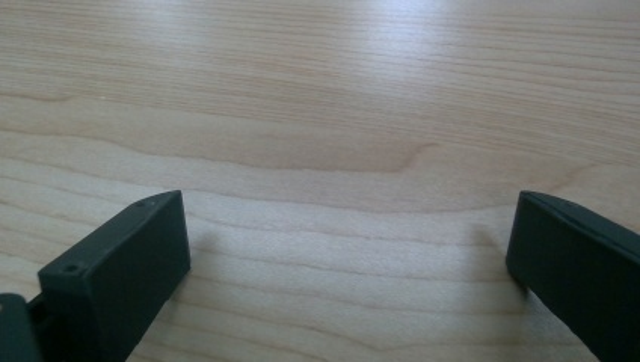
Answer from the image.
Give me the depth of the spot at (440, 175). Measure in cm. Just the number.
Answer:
10.9
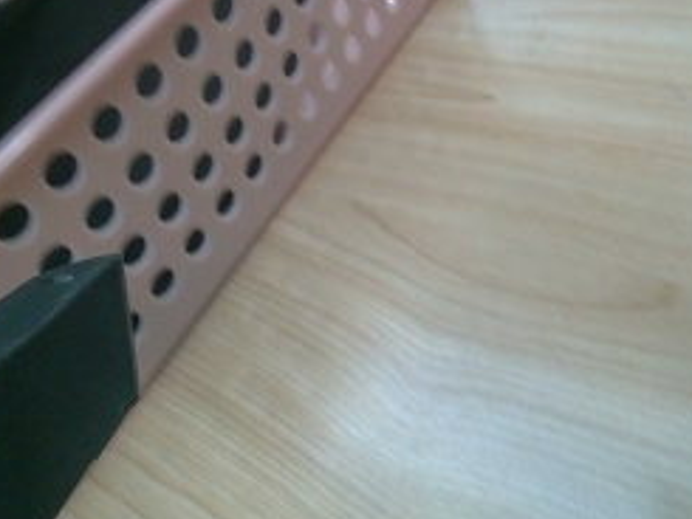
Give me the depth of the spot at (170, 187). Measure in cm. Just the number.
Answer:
16.2
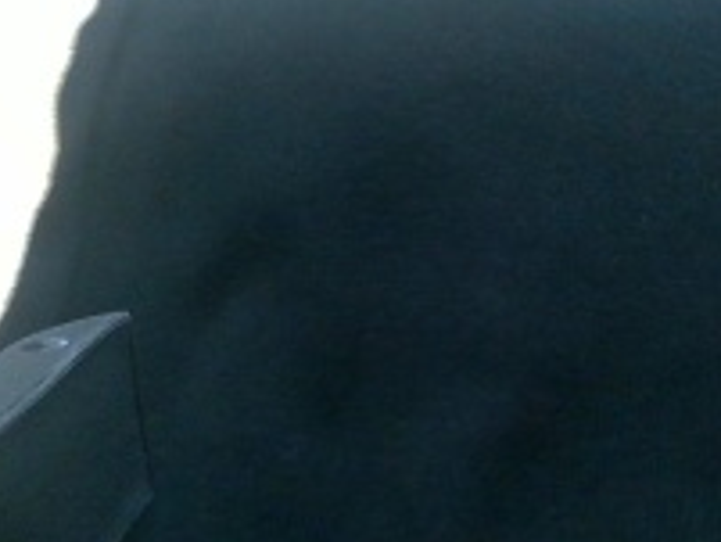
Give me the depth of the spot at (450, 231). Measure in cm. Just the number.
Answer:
11.4
